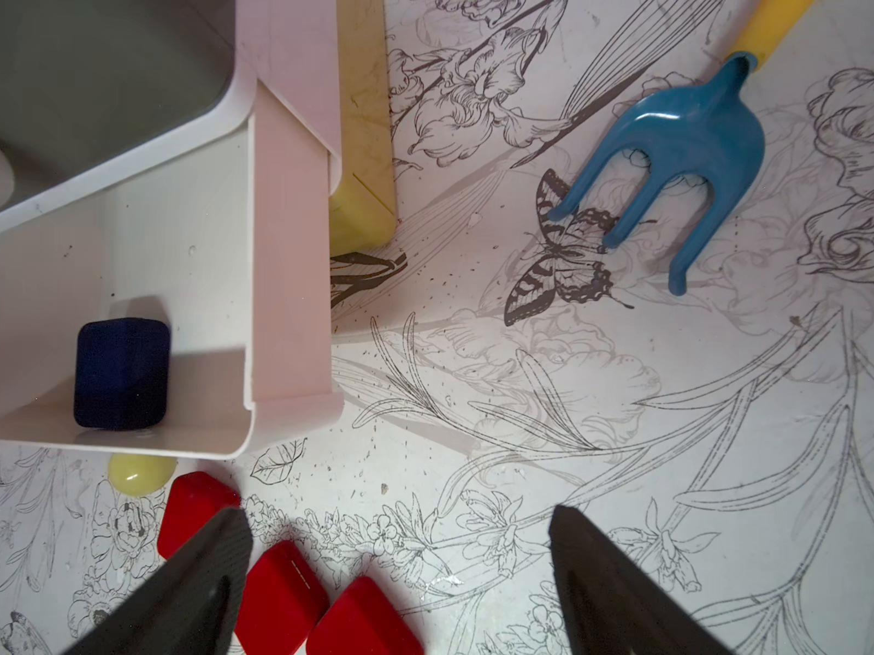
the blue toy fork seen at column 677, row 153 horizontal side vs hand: right
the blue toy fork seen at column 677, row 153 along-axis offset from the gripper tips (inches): 5.8
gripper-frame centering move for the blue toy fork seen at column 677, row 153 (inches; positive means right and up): 5.7, 2.9
